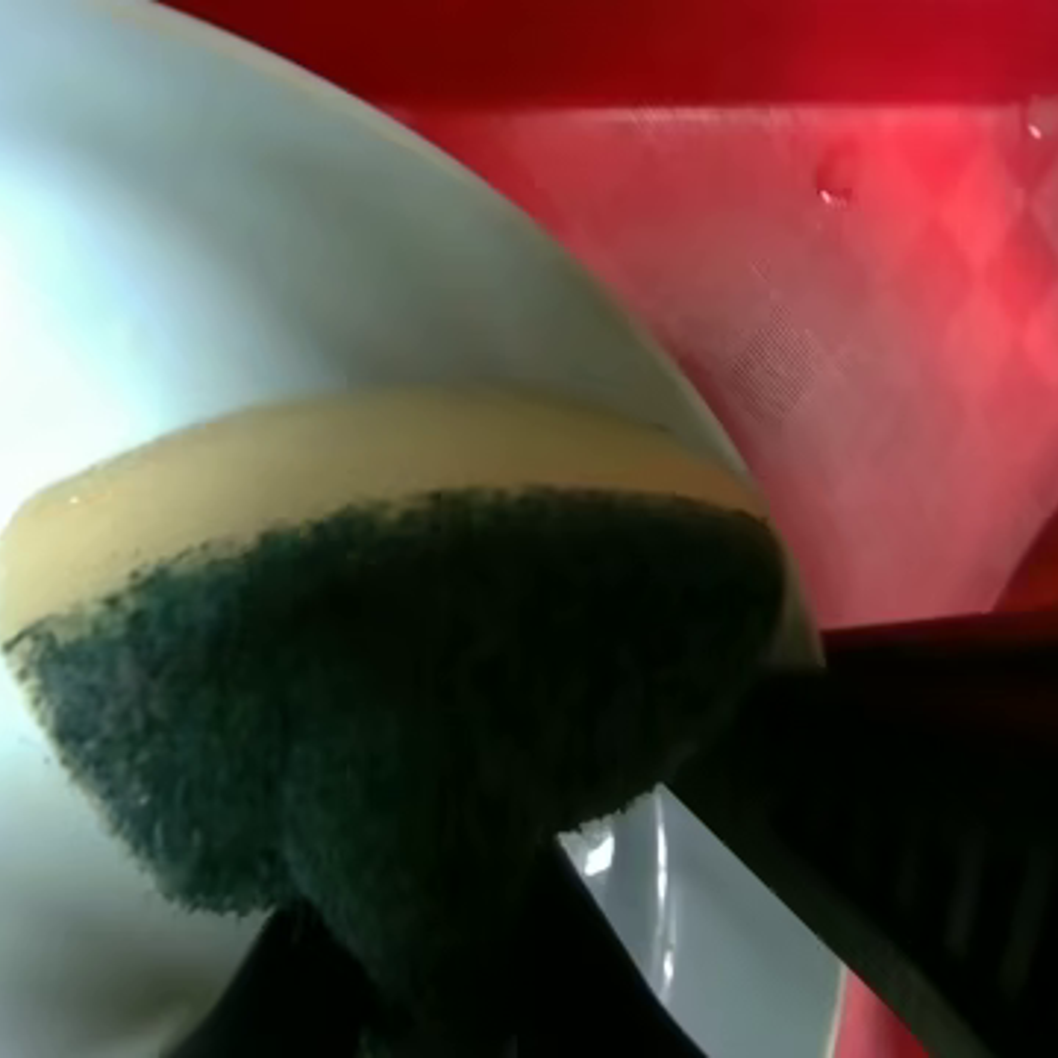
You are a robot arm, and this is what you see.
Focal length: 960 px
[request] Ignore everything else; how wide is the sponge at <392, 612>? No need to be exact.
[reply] approx. 5cm
